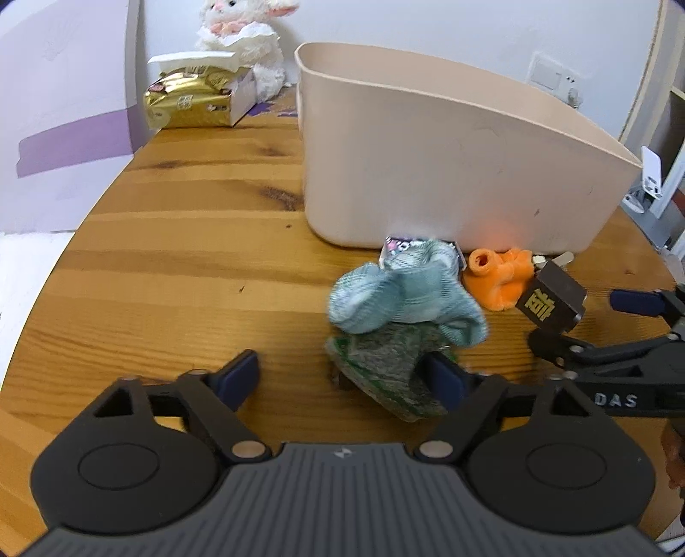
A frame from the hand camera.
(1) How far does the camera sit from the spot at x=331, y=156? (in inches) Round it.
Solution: approx. 7 in
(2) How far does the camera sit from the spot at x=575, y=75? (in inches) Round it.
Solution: approx. 19 in
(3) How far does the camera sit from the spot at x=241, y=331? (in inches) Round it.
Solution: approx. 7 in
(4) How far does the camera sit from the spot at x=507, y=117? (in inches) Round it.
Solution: approx. 5 in
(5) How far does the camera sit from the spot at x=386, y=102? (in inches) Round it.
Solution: approx. 5 in
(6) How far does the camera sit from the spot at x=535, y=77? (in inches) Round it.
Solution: approx. 20 in
